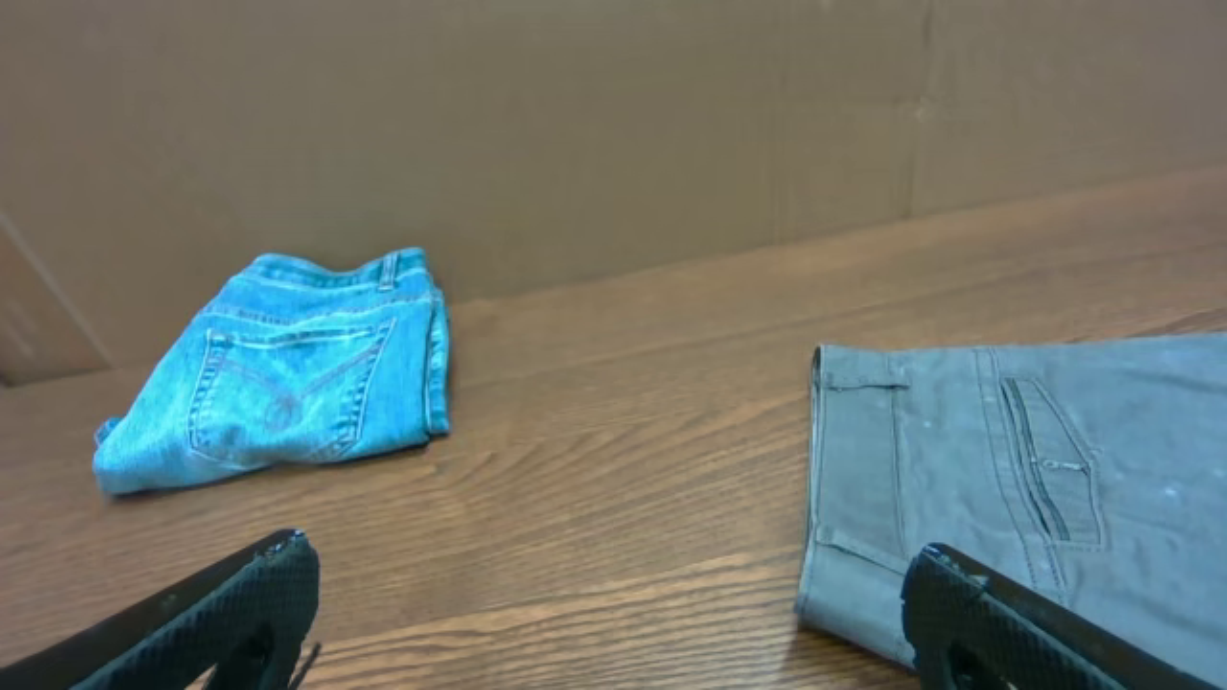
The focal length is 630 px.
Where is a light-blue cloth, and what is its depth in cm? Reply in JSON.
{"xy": [300, 374], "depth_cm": 45.4}
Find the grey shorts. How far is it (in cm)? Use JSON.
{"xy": [1032, 457], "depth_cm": 33.0}
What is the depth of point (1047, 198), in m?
0.635
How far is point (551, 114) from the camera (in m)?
0.538
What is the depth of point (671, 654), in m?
0.264
